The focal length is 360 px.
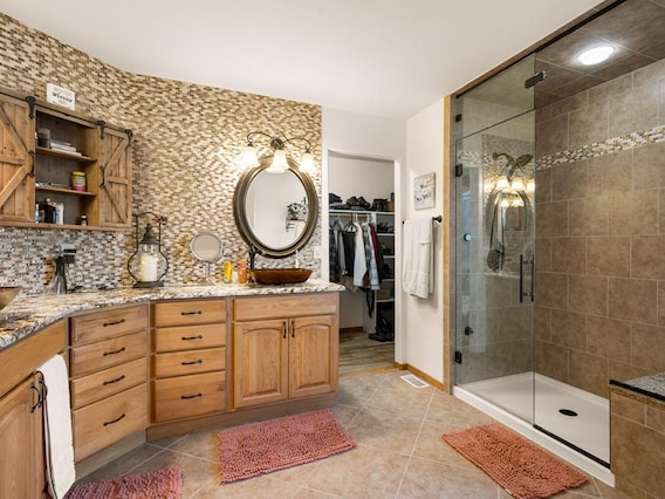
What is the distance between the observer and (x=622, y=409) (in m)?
1.73

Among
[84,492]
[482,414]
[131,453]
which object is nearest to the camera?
[84,492]

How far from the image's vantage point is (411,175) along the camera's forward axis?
138 inches

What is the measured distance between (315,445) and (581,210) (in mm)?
2682

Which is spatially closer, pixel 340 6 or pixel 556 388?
pixel 340 6

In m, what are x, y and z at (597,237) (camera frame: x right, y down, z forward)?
(2.07, -0.10, 2.76)

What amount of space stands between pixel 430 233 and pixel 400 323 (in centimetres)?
100

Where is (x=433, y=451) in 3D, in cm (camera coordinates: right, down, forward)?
(60, 119, 213)

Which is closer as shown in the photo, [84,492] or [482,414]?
[84,492]

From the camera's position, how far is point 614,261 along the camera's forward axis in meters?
2.65

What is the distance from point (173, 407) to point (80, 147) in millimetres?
1785

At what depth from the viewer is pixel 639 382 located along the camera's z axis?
1778 millimetres

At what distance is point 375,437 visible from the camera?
91.1 inches

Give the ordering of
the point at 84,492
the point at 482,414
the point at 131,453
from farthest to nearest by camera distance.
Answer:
the point at 482,414, the point at 131,453, the point at 84,492

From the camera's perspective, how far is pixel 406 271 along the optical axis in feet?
11.2

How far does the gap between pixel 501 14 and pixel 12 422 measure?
2.83 m

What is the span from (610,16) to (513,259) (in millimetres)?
1589

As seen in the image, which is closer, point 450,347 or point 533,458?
point 533,458

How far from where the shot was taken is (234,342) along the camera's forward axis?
2.48m

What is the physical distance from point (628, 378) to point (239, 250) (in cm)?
308

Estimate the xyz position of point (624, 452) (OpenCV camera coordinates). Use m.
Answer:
(1.42, 0.99, 1.72)

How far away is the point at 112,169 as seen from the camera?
2.45 metres

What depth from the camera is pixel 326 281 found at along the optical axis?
10.3 feet
